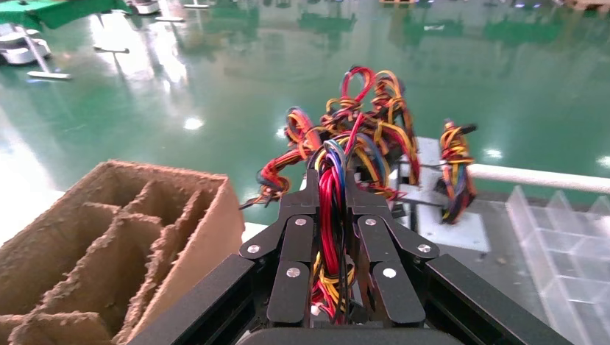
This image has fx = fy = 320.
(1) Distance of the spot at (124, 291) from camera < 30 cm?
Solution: no
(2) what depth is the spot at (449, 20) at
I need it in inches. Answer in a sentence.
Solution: The spot at (449, 20) sits 189.9 in from the camera.
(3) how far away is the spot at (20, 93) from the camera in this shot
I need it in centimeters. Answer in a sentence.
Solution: The range from the camera to the spot at (20, 93) is 324.0 cm.
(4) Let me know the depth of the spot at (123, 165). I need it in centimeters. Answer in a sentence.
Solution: From the lens, the spot at (123, 165) is about 60.7 cm away.
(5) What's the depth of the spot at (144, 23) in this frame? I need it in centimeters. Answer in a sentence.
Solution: The distance between the lens and the spot at (144, 23) is 497.5 cm.
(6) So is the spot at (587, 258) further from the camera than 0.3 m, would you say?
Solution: yes
